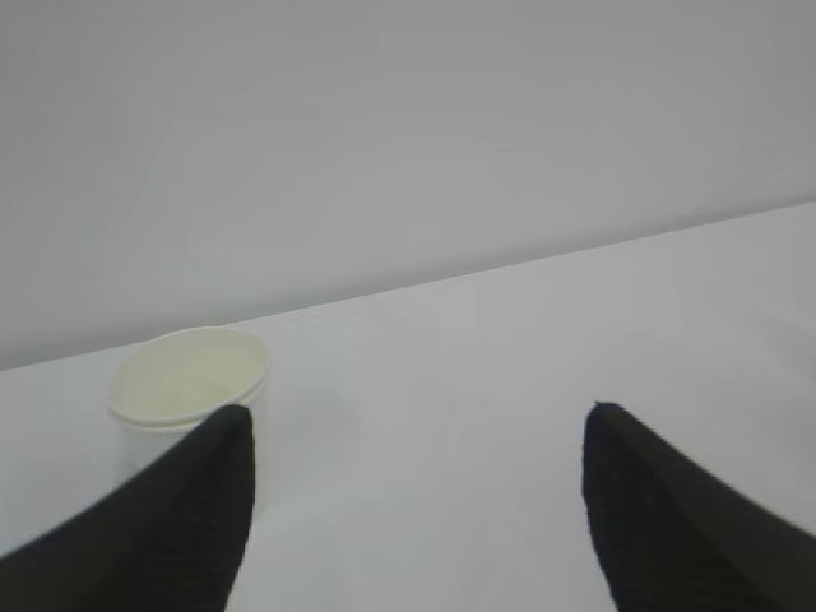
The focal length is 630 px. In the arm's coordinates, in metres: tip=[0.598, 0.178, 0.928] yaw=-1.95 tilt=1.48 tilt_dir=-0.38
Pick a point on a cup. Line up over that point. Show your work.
Cup: at (188, 381)
Going straight down, the gripper lands: below the picture
Gap right in the picture: about -0.109 m
Gap up in the picture: about 0.161 m
Picture right, in the arm's axes = (cos(yaw), sin(yaw)) = (cos(-1.95), sin(-1.95)) = (-0.370, -0.929)
Picture up, in the arm's axes = (-sin(yaw), cos(yaw)) = (0.929, -0.370)
Move = gap right * picture right + gap up * picture up = -0.109 * (-0.370, -0.929) + 0.161 * (0.929, -0.370) = (0.190, 0.042) m
Target = tip + move = (0.598, 0.178) + (0.190, 0.042) = (0.788, 0.220) m
Distance to move = sqrt(0.190^2 + 0.042^2) = 0.195 m
Lined up already (within 0.02 m)? 0.195 >= 0.02, so no
